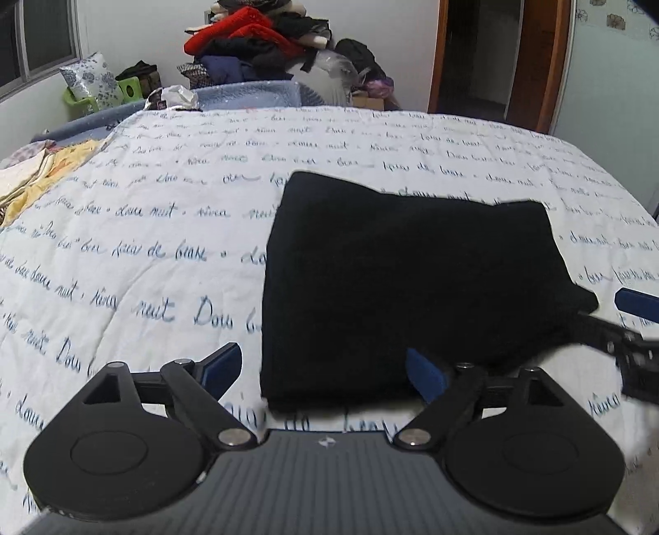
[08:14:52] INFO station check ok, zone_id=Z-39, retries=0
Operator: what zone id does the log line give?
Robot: the zone id in the log is Z-39.
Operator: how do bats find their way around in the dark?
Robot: most bats use echolocation, making high-pitched calls and listening for the echoes.
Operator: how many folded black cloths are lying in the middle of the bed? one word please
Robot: one
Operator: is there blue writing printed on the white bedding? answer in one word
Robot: yes
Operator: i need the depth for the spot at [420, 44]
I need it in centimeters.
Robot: 174.0 cm or so.
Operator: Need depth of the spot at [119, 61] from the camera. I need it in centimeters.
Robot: 178.2 cm.
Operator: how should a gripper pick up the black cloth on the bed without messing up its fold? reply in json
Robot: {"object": "black cloth", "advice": "pinch all the folded layers together near an edge, then lift slowly so the fold stays in place"}
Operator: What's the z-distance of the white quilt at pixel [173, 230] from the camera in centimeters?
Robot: Roughly 30.2 cm.
